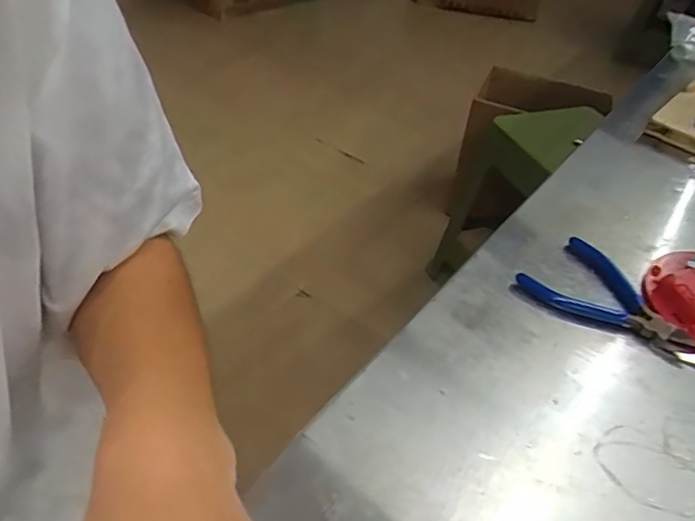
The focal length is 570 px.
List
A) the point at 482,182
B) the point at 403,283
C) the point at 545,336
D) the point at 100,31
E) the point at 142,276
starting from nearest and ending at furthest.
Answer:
the point at 100,31 → the point at 142,276 → the point at 545,336 → the point at 482,182 → the point at 403,283

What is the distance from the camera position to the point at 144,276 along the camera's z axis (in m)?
0.323

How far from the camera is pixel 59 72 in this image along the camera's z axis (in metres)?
0.227

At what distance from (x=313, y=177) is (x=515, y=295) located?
1373 millimetres

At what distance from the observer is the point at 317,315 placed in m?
1.318

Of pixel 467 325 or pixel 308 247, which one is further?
pixel 308 247

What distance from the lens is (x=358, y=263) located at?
1.412m

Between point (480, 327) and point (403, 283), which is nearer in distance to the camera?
point (480, 327)

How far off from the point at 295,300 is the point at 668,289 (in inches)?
39.48

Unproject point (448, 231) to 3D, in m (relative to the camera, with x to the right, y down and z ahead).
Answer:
(0.266, -0.076, 1.467)

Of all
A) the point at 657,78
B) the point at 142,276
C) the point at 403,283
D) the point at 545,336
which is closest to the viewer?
the point at 142,276

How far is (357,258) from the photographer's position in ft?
4.689

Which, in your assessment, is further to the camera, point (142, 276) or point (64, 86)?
point (142, 276)

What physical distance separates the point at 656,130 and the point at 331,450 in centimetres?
54.9

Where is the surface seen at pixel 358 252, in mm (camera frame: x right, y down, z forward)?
(29, -21, 1456)

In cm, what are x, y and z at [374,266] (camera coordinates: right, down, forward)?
(6.9, 1.6, 140.9)

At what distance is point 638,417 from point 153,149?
0.329 meters

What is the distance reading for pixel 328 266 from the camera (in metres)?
1.388

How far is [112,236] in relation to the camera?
30.2cm

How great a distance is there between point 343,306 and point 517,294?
2.952 feet

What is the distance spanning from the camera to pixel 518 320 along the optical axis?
402mm

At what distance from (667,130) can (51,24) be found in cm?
60.5

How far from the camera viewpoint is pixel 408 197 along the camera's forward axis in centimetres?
163.4
